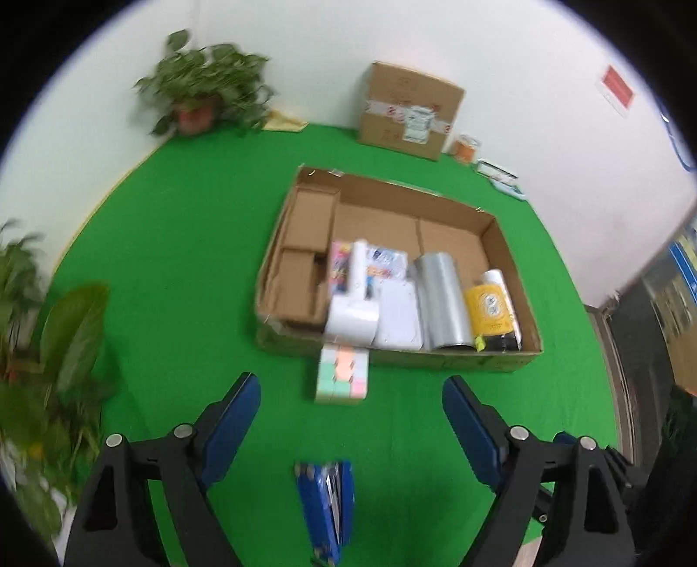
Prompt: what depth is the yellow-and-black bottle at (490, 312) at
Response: 0.348 metres

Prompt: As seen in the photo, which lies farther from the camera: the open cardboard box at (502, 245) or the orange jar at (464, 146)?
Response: the orange jar

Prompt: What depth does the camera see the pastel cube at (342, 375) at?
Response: 0.299 metres

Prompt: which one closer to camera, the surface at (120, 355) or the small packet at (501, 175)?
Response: the surface at (120, 355)

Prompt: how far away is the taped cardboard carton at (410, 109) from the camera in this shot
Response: 0.639 metres

